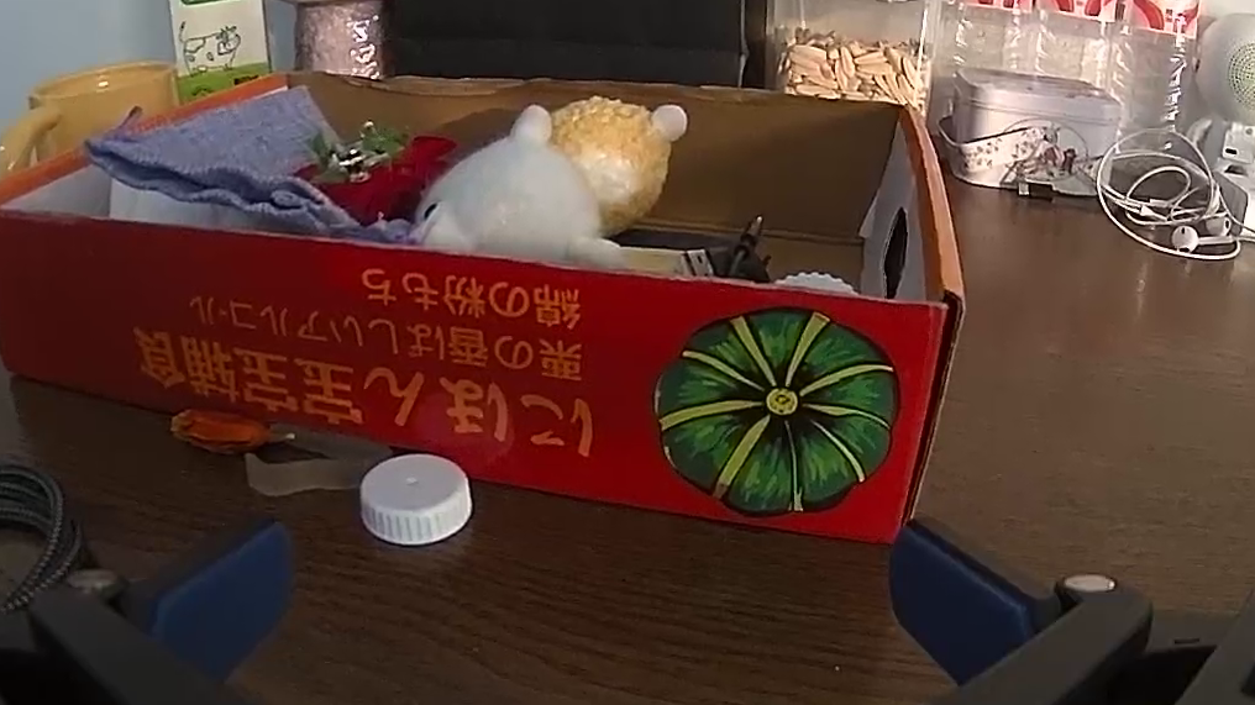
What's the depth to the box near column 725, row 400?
Approximately 22.1 cm
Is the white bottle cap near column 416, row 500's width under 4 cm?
Yes
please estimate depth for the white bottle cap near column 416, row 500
Approximately 23.2 cm
